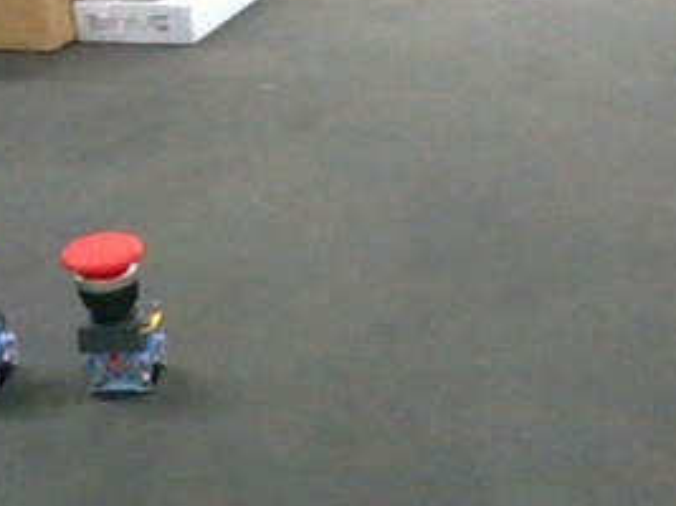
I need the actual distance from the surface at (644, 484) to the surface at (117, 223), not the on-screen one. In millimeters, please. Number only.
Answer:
456
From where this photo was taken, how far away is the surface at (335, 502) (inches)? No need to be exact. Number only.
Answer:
18
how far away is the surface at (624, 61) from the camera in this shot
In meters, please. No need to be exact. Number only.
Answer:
1.10
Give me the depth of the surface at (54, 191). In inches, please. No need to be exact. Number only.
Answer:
33
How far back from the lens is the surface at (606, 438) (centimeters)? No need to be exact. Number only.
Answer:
48
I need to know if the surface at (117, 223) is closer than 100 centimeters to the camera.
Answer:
Yes.
